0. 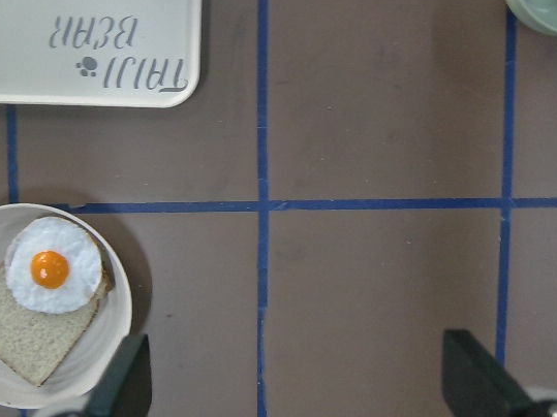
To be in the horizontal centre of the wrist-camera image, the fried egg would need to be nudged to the right.
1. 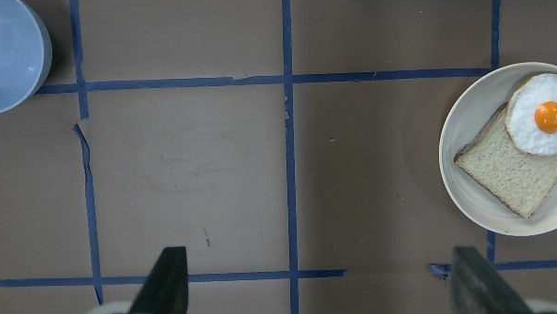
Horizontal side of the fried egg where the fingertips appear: left
